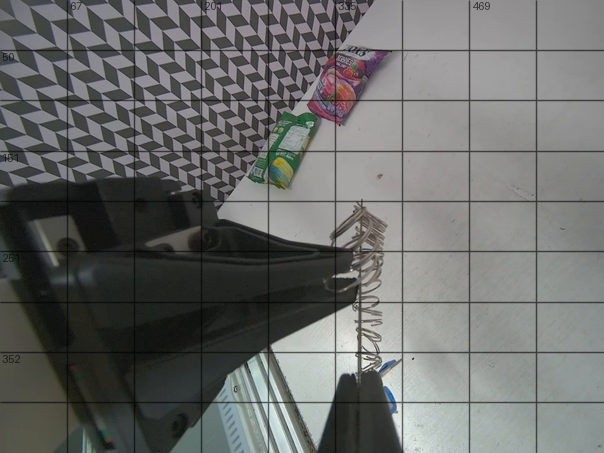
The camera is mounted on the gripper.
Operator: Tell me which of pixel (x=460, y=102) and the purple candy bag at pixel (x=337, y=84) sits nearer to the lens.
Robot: pixel (x=460, y=102)
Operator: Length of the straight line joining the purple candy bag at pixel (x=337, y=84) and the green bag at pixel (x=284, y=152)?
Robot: 159 mm
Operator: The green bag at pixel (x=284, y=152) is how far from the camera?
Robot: 536 mm
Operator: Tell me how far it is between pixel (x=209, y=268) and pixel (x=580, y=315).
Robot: 326 mm
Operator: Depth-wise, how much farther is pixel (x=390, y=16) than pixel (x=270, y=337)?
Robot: 408 mm
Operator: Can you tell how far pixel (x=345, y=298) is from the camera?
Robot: 111 mm
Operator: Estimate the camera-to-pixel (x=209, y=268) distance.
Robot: 87 mm
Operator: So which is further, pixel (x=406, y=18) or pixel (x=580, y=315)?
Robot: pixel (x=406, y=18)
